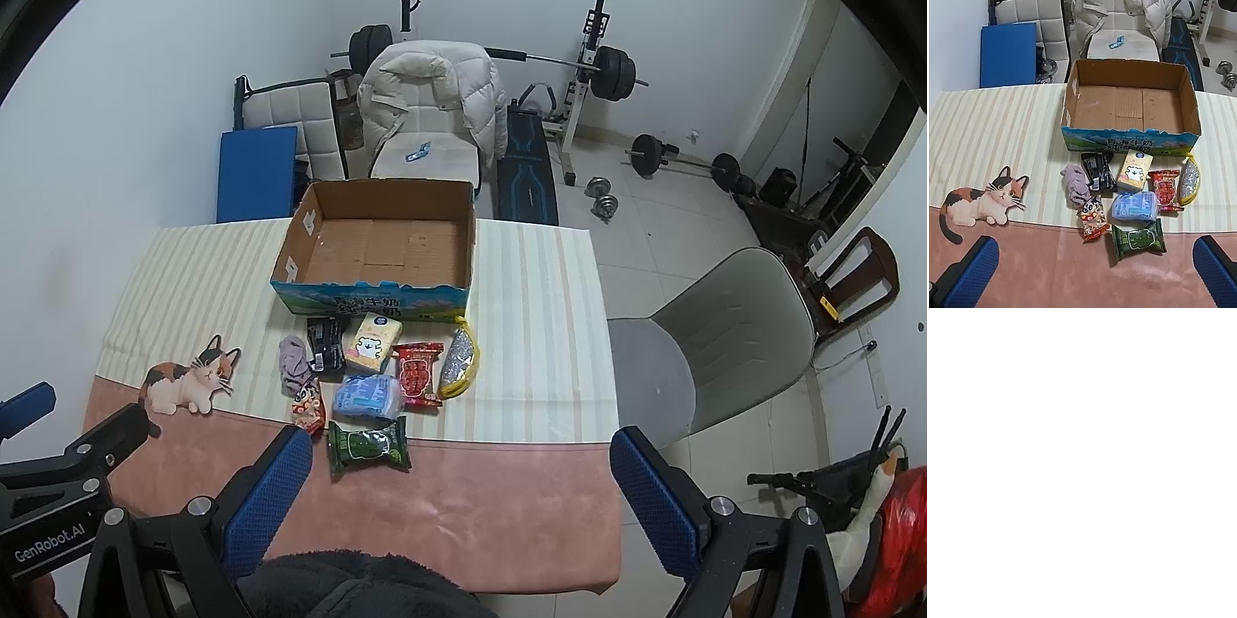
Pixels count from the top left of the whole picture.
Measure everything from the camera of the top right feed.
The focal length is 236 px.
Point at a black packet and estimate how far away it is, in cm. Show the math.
Location: (1100, 170)
Opposite edges: (1096, 152), (1101, 193)
Span in pixels = √((1101 - 1096)² + (193 - 152)²) = 41 px
Real span ≈ 10.6 cm
Distance = focal length × real span / span in pixels = 236 × 10.6 / 41 = 61.0 cm
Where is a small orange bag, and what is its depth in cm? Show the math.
Location: (1093, 223)
Opposite edges: (1085, 202), (1098, 236)
Span in pixels = √((1098 - 1085)² + (236 - 202)²) = 36 px
Real span ≈ 8.2 cm
Distance = focal length × real span / span in pixels = 236 × 8.2 / 36 = 53.8 cm
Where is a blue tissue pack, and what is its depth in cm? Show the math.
Location: (1134, 208)
Opposite edges: (1111, 207), (1158, 207)
Span in pixels = 1158 - 1111 = 47 px
Real span ≈ 10.7 cm
Distance = focal length × real span / span in pixels = 236 × 10.7 / 47 = 53.7 cm
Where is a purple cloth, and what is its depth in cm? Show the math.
Location: (1076, 185)
Opposite edges: (1070, 163), (1082, 206)
Span in pixels = √((1082 - 1070)² + (206 - 163)²) = 45 px
Real span ≈ 11.2 cm
Distance = focal length × real span / span in pixels = 236 × 11.2 / 45 = 58.7 cm
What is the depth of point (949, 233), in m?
0.536
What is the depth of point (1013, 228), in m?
0.544
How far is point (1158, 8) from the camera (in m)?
1.139
